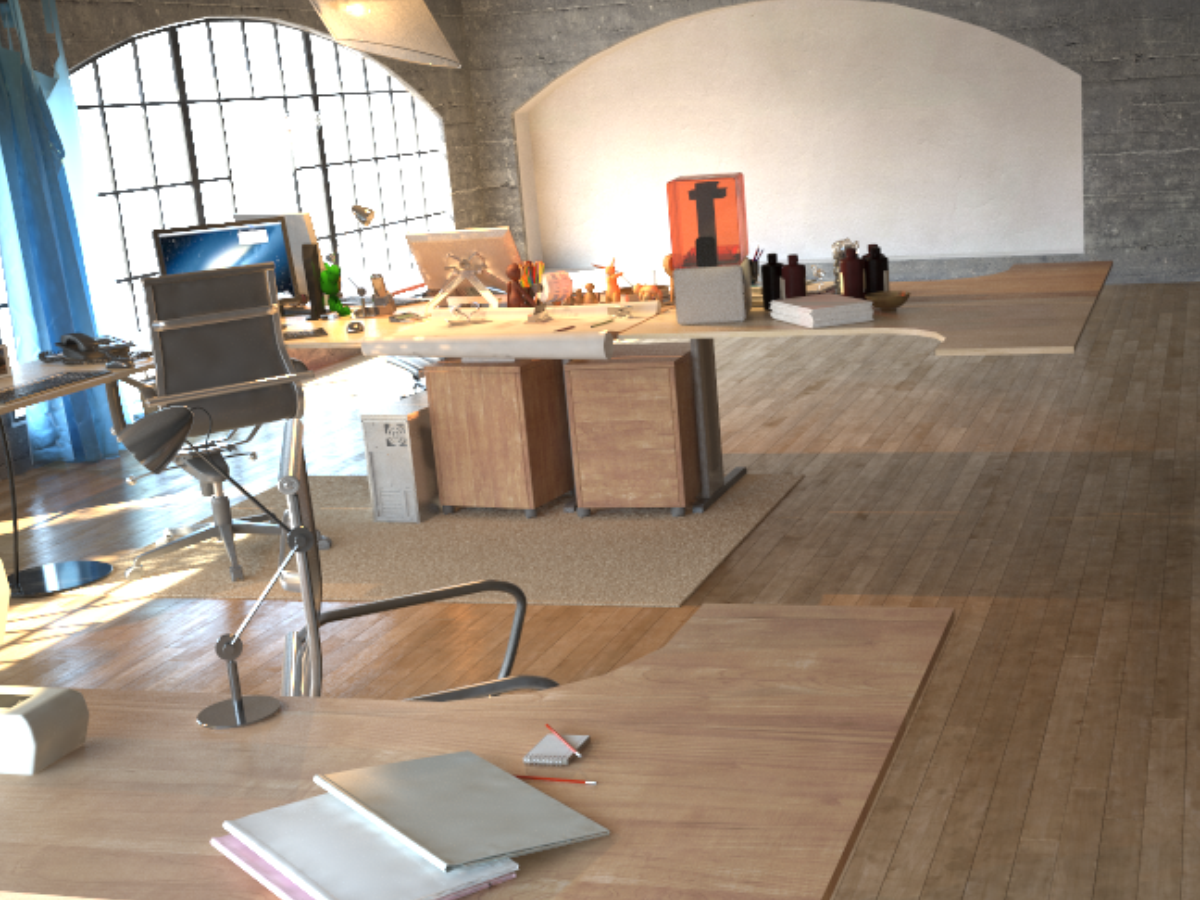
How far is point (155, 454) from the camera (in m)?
2.013
